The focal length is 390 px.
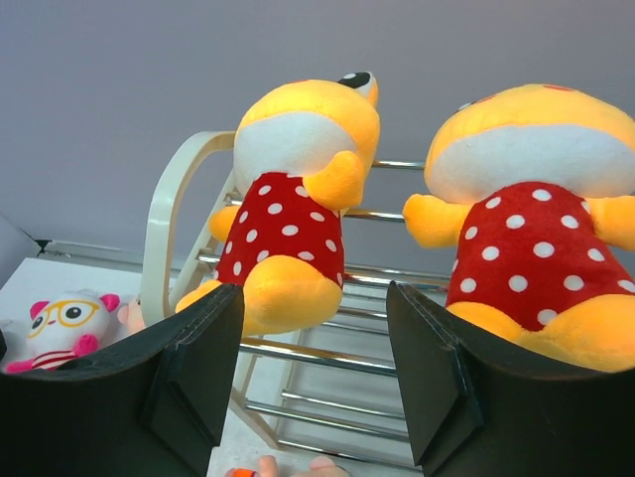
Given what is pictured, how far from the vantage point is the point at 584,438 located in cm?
4.3

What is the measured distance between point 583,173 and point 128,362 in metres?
0.22

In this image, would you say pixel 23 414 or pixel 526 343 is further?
pixel 526 343

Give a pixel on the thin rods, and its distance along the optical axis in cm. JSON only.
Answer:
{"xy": [317, 356], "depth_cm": 22.9}

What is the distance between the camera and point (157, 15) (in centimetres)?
35.7

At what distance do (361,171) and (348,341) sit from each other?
42.9 cm

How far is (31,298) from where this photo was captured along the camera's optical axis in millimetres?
727

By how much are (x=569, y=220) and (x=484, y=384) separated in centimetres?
16.2

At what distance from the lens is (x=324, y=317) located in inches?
7.89

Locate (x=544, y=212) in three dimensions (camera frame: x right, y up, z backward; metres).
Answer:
(0.114, 0.012, -0.193)

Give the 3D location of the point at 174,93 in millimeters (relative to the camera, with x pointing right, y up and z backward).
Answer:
(-155, 157, -427)

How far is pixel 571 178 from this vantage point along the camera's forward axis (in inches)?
7.87

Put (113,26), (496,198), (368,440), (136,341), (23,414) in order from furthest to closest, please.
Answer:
(368,440) > (113,26) > (496,198) > (136,341) > (23,414)

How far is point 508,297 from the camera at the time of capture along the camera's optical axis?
0.19 meters

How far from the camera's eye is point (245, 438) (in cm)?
53.4

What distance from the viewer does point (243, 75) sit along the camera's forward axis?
388 millimetres

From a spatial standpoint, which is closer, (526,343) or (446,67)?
(526,343)

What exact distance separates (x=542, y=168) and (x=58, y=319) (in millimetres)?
668
